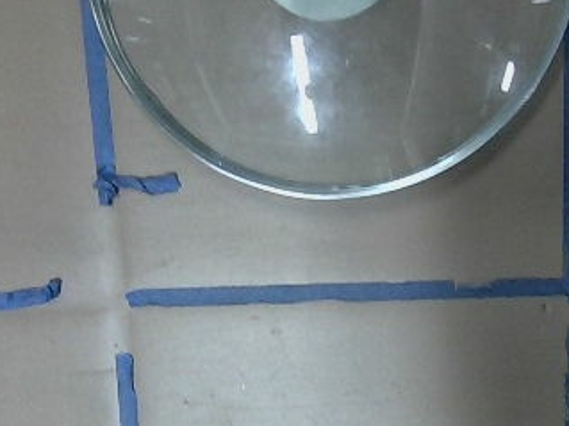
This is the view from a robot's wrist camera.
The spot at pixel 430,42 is 0 mm above the work surface.
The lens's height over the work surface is 425 mm.
